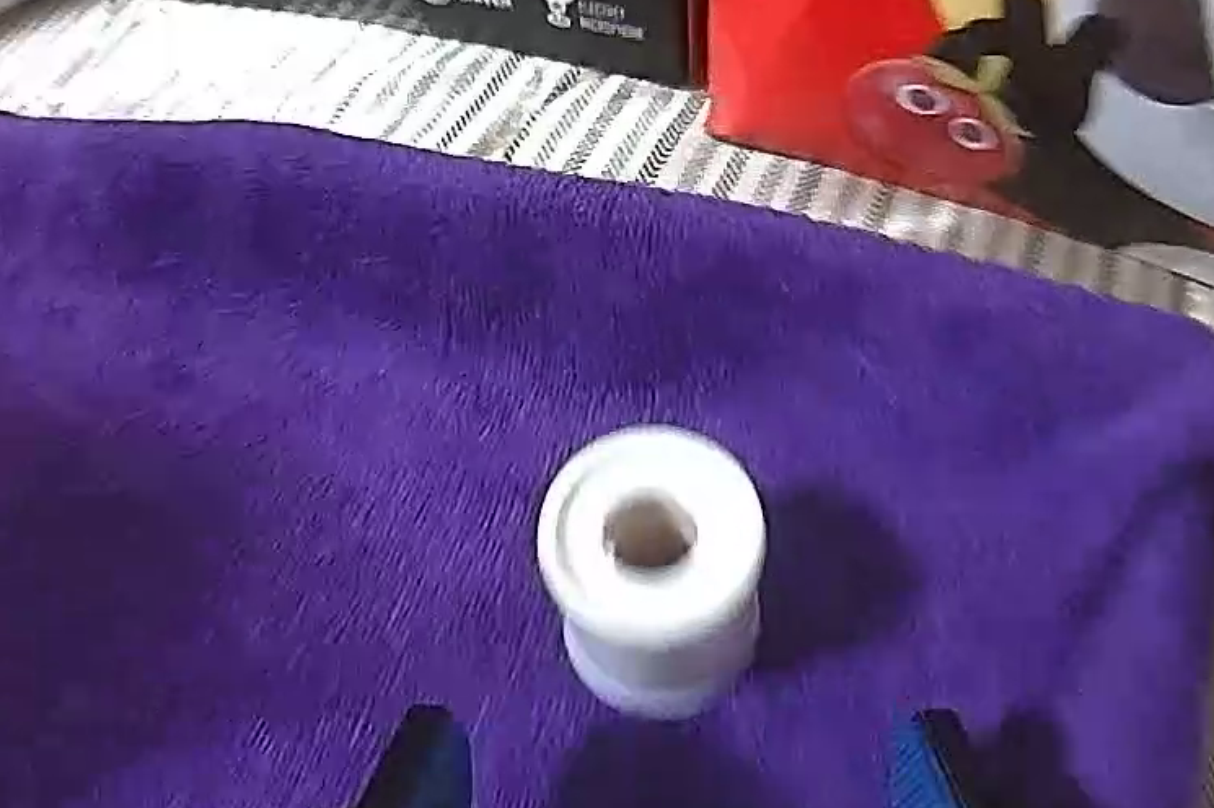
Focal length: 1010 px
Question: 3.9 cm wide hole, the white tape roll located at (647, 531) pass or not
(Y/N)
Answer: Y

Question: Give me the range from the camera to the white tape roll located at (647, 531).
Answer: Its depth is about 12.9 cm.

